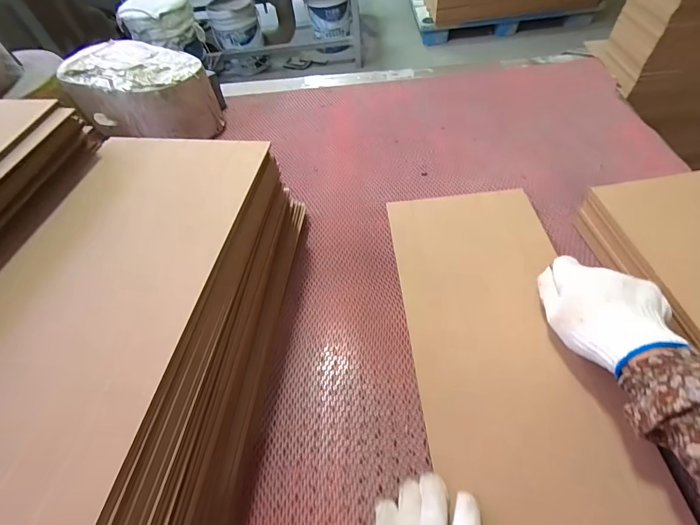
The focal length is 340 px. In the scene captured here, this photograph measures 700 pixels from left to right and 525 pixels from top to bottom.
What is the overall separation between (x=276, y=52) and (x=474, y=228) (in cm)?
212.2

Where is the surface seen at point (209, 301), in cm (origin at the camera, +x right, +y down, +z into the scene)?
(-11.4, 3.2, 27.8)

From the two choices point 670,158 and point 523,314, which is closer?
point 523,314

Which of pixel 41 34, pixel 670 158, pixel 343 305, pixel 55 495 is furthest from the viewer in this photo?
pixel 41 34

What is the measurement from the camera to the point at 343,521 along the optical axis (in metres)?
0.31

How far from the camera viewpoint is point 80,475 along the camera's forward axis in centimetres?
27.5

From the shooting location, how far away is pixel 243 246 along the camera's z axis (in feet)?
1.07

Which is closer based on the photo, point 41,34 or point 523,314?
point 523,314

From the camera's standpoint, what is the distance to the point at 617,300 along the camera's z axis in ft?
1.03

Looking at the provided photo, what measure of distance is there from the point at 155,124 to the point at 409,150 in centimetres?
45.2

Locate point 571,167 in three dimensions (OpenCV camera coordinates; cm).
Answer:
(34.6, -14.8, 53.8)

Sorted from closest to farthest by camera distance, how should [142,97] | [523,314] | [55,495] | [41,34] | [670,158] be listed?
[55,495] < [523,314] < [670,158] < [142,97] < [41,34]

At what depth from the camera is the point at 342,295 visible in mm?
455

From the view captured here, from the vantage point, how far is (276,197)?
0.40 meters

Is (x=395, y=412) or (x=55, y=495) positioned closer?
(x=55, y=495)

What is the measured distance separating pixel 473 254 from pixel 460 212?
0.07m

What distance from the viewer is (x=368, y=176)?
57.0cm

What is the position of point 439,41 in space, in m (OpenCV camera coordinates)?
(0.539, -1.327, 2.069)

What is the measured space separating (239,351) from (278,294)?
115 millimetres

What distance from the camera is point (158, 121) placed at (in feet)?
1.99

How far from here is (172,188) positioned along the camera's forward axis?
368 mm

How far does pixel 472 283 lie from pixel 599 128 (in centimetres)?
39.4

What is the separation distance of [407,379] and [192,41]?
1.86 metres
